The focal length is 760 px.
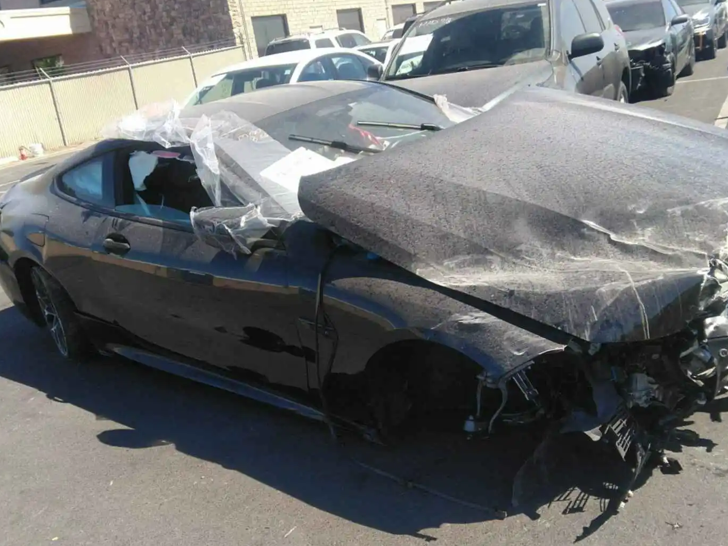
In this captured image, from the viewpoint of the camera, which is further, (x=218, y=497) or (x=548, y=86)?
(x=548, y=86)

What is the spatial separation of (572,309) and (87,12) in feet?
101

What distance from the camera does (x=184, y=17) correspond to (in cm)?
2762

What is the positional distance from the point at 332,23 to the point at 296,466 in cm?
3040

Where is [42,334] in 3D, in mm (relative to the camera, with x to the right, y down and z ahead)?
(-2522, 487, 5925)

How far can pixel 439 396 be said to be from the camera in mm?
3414

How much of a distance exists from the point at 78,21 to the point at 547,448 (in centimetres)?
3033

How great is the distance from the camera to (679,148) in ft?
12.2

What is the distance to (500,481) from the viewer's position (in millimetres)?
3222

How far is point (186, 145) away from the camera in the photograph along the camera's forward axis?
413 cm

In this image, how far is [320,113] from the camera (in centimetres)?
451

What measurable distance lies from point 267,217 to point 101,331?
5.79ft

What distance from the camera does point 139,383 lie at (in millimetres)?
4803

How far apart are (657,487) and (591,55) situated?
20.1 ft

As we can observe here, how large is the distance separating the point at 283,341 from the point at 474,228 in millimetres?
1042

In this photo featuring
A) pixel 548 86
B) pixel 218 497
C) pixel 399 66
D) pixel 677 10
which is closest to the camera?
pixel 218 497

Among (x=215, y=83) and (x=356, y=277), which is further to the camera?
(x=215, y=83)

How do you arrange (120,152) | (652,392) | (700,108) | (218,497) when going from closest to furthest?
1. (652,392)
2. (218,497)
3. (120,152)
4. (700,108)

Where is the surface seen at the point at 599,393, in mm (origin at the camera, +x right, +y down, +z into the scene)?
(877, 451, 2842)

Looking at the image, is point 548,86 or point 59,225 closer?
point 59,225

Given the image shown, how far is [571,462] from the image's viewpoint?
128 inches

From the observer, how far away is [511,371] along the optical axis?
2661 millimetres

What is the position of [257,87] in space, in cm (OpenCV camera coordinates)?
(-165, -284, 1187)
